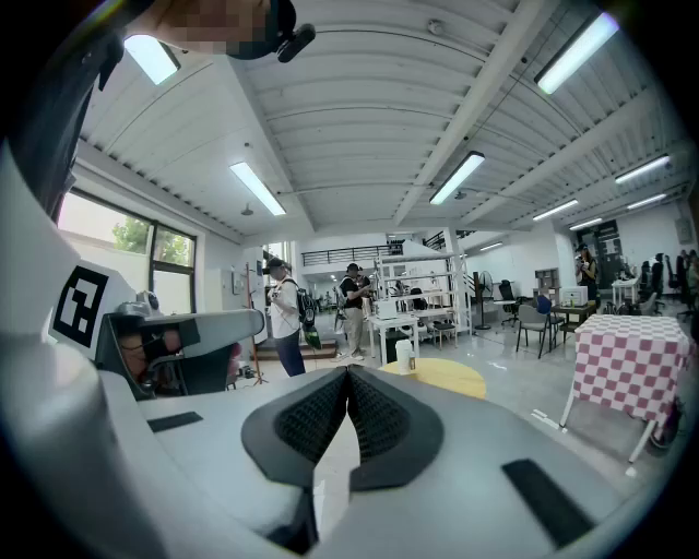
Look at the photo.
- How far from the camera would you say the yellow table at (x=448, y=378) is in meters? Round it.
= 0.7
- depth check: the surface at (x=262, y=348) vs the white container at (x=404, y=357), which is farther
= surface at (x=262, y=348)
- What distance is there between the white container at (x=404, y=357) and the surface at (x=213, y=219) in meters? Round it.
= 3.8
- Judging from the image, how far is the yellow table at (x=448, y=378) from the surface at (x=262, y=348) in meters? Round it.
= 3.6
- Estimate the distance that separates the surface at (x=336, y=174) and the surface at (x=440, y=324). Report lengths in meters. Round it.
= 3.2
